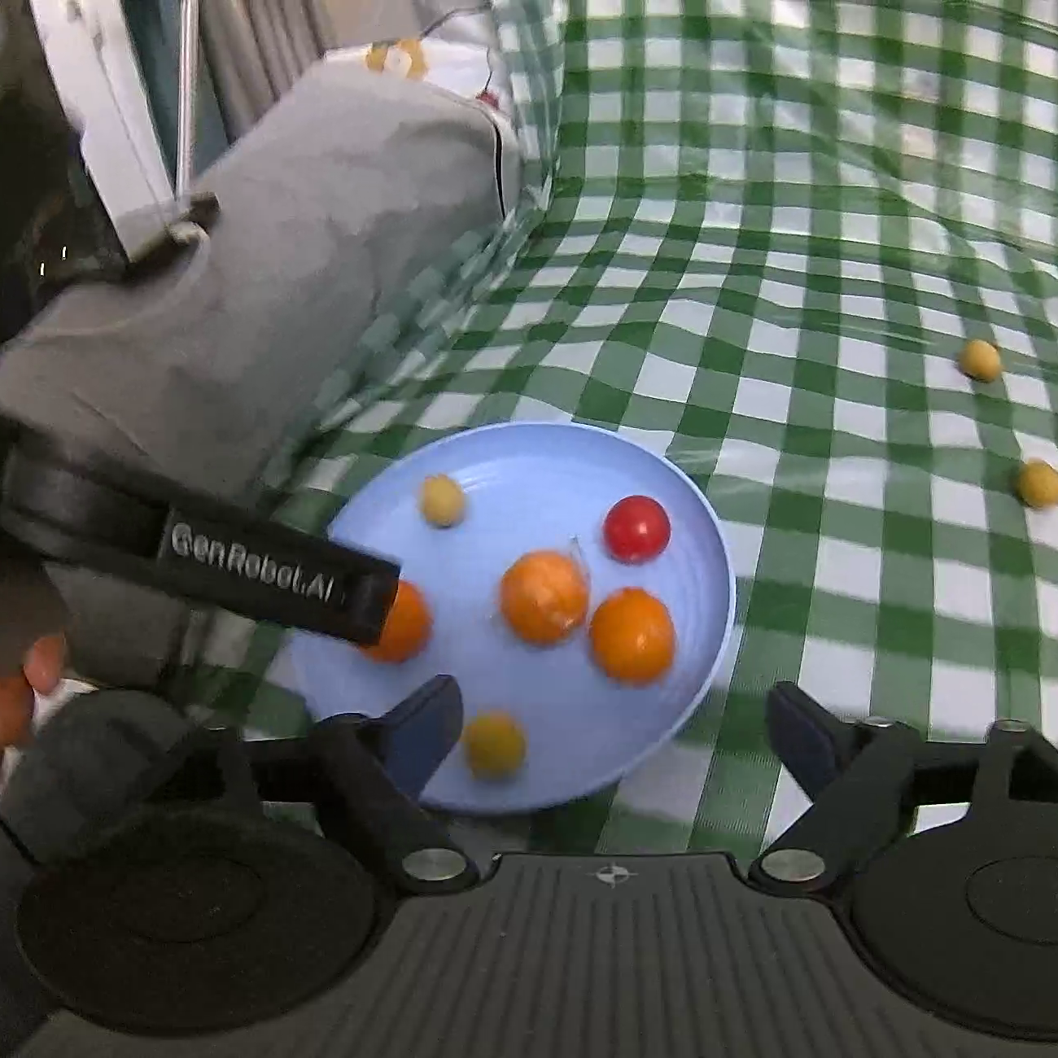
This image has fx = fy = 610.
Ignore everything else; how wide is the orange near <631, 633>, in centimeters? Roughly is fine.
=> About 3 cm.
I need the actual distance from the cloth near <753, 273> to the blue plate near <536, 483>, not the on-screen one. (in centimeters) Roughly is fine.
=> About 26 cm.
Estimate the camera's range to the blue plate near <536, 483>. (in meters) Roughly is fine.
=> About 0.31 m.
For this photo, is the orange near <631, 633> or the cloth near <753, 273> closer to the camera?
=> The orange.
